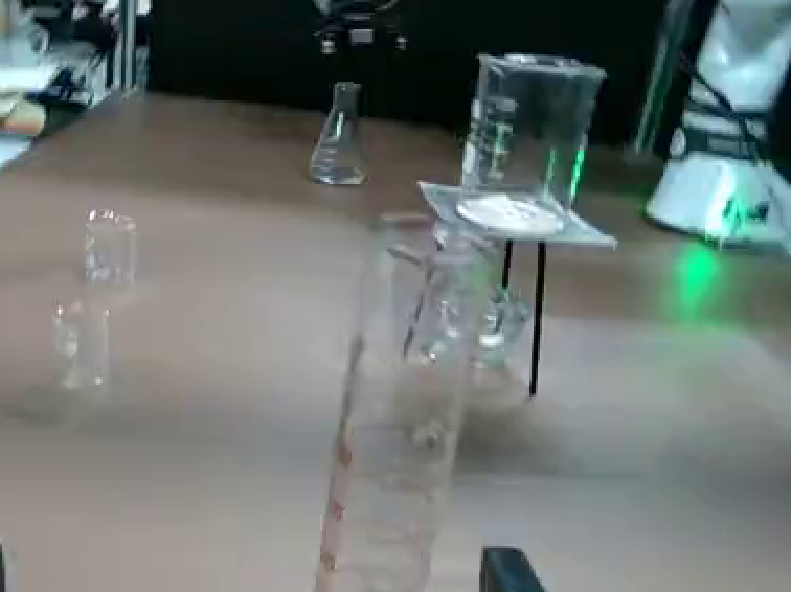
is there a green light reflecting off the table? yes, on the right side
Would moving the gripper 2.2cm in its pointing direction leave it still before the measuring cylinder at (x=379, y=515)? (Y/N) Y
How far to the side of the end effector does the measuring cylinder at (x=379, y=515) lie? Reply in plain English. To line the gripper up with the measuring cylinder at (x=379, y=515), it needs to move 3cm to the right.
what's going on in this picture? a robot's gripper camera looks over a brown table with clear lab glassware on it, including a beaker on a stand, a conical flask and a tall cylinder up close.
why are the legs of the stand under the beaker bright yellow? they're not yellow, they're black
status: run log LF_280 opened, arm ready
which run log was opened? LF_280
